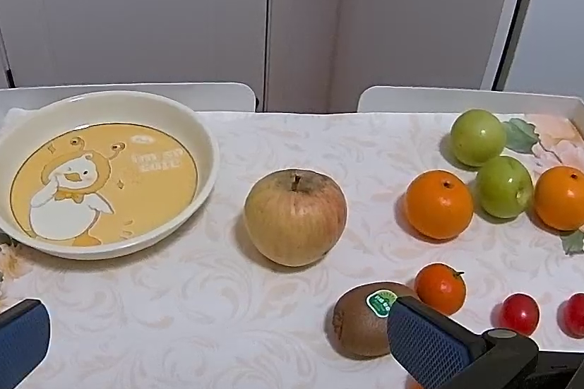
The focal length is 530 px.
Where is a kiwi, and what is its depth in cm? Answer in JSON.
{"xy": [357, 323], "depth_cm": 31.3}
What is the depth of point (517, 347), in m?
0.086
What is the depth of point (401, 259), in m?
0.388
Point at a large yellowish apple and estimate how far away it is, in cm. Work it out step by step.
Location: (294, 212)
Opposite edges: (243, 218), (346, 218)
Apparent size = 346 − 243 = 103 px
Real size ≈ 7.1 cm
Depth = focal length × real size ÷ apparent size = 530 × 7.1 ÷ 103 = 36.5 cm
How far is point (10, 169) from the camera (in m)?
0.443
